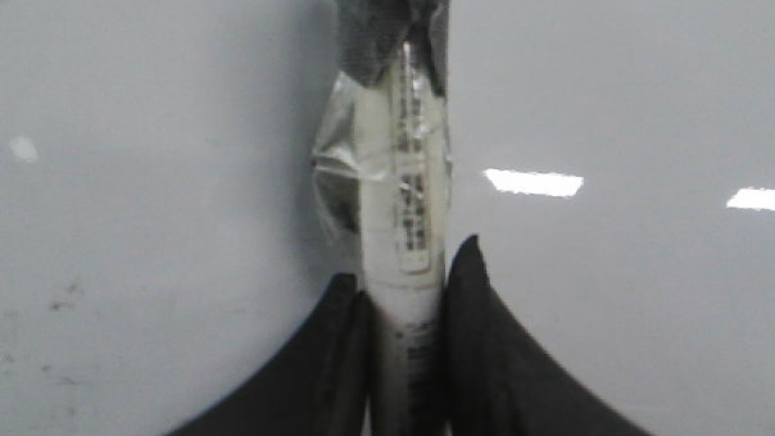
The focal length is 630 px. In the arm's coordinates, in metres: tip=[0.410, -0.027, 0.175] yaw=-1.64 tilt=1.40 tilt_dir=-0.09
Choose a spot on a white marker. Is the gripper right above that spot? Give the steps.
White marker: at (404, 221)
Going straight down, the gripper lands at: (409, 360)
Gap right in the image ≈ -0.005 m
Gap up in the image ≈ 0.001 m
Image right, in the arm's axes = (cos(yaw), sin(yaw)) = (cos(-1.64), sin(-1.64)) = (-0.069, -0.998)
Image up, in the arm's axes = (-sin(yaw), cos(yaw)) = (0.998, -0.069)
Move = gap right × image right + gap up × image up = -0.005 × (-0.069, -0.998) + 0.001 × (0.998, -0.069) = (0.001, 0.005) m
New position = tip + move = (0.410, -0.027) + (0.001, 0.005) = (0.411, -0.022) m
Distance to move = √(0.001² + 0.005²) = 0.005 m
Lined up (within 0.02 m)? 0.005 < 0.02, so yes
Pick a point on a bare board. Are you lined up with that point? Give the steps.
Bare board: at (667, 53)
Going straight down, the gripper lands at: (409, 360)
Gap right in the image ≈ 0.057 m
Gap up in the image ≈ 0.064 m
Image right, in the arm's axes = (cos(yaw), sin(yaw)) = (cos(-1.64), sin(-1.64)) = (-0.069, -0.998)
Image up, in the arm's axes = (-sin(yaw), cos(yaw)) = (0.998, -0.069)
Move = gap right × image right + gap up × image up = 0.057 × (-0.069, -0.998) + 0.064 × (0.998, -0.069) = (0.060, -0.061) m
New position = tip + move = (0.410, -0.027) + (0.060, -0.061) = (0.470, -0.088) m
Distance to move = √(0.060² + (-0.061)²) = 0.086 m
Lined up (within 0.02 m)? 0.086 ≥ 0.02, so no
